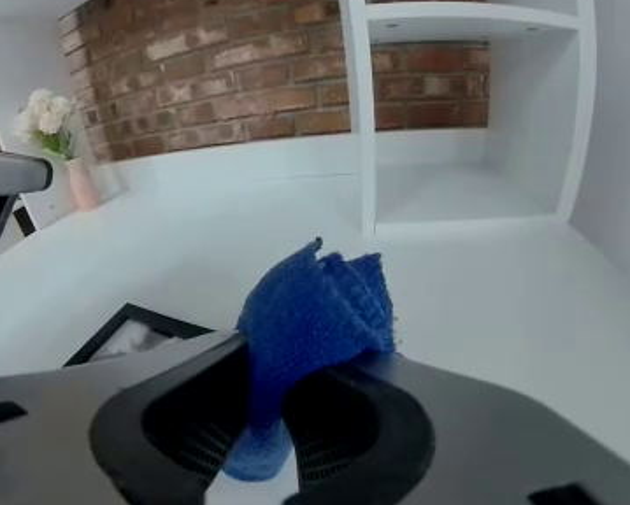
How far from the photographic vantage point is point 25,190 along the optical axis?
115 mm

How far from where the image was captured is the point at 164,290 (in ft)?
0.888

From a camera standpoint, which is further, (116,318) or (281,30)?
(281,30)

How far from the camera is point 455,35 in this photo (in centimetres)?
31.2

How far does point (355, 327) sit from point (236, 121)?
1.982 feet

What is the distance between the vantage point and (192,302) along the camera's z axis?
25.7 centimetres

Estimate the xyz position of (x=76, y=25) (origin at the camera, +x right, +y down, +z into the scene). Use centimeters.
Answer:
(-64.2, -61.0, 37.8)

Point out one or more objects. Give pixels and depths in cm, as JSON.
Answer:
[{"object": "bunched blue cloth", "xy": [311, 316], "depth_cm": 8.2}]

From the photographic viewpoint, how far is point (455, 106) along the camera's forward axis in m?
0.504

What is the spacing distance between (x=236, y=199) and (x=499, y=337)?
431 mm

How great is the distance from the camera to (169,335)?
210 mm

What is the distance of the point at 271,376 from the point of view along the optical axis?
0.278 ft

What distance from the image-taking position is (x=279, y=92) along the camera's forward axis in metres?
0.509

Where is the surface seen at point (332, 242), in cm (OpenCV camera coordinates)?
(2.2, -1.2, 33.3)

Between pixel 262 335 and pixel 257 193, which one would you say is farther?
pixel 257 193

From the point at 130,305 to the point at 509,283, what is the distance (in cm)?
38.5

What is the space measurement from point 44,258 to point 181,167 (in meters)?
0.350

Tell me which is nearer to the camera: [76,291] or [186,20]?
[76,291]
